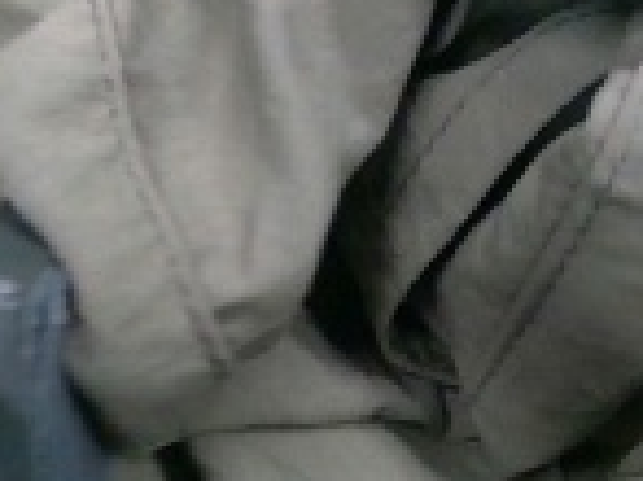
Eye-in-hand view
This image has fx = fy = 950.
So is the spot at (63, 238) further from the camera than 0.038 meters, would you say? Yes
The spot at (579, 290) is how far from the camera? 0.087 meters
Estimate how far from the lens the spot at (172, 63) is. 0.092 meters
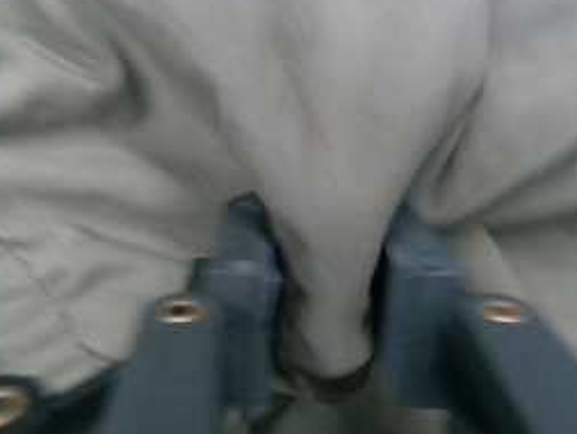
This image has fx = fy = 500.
So is the spot at (425, 49) further from the camera than 0.044 meters, would you say? Yes
The spot at (368, 60) is how far from the camera? 0.084 meters
Estimate how far from the lens the spot at (527, 193) is. 0.108 meters
